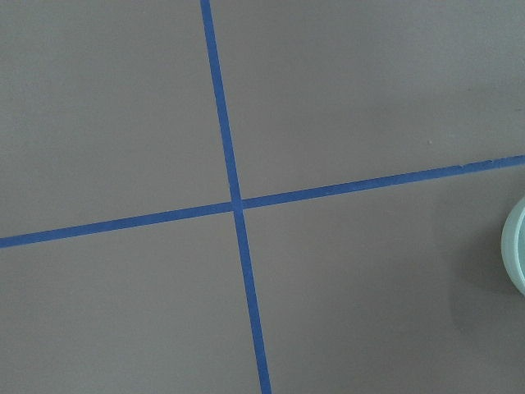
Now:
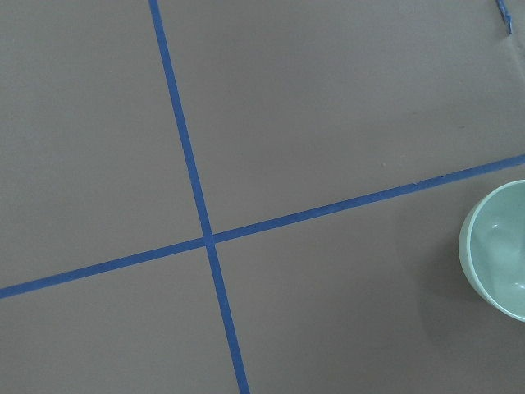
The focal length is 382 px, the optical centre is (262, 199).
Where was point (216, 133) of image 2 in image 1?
[253, 91]
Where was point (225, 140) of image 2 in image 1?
[262, 100]
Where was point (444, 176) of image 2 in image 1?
[493, 160]
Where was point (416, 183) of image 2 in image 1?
[462, 165]
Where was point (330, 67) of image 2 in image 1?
[383, 30]
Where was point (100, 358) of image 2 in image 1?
[116, 315]
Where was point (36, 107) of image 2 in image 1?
[63, 45]
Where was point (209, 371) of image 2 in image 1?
[227, 339]
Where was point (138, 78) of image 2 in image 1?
[174, 23]
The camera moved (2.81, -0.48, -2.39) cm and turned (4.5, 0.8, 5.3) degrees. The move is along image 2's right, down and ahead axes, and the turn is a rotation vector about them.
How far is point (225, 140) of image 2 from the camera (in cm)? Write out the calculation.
Same point in image 1: (262, 100)
Lens distortion: small
Without the rotation = (262, 100) rotated by (-4.5, -0.8, -5.3) degrees = (249, 132)
Disparity in x = 249 - 225 = 24 px
Pixels from centre = 249 - 262 = -13 px
Depth = (focal length * move right - pixels from centre * move ahead) / disparity = (382 * 2.81 - (-13) * (-2.39)) / 24 = (1073.42 - 31.07) / 24 = 1042.35 / 24 = 43.4 cm
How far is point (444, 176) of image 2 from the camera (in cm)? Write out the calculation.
Same point in image 1: (493, 160)
Lens distortion: small
Without the rotation = (493, 160) rotated by (-4.5, -0.8, -5.3) degrees = (481, 170)
Disparity in x = 481 - 444 = 37 px
Pixels from centre = 481 - 262 = 219 px
Depth = (focal length * move right - pixels from centre * move ahead) / disparity = (382 * 2.81 - 219 * (-2.39)) / 37 = (1073.42 - (-523.41)) / 37 = 1596.83 / 37 = 43.2 cm
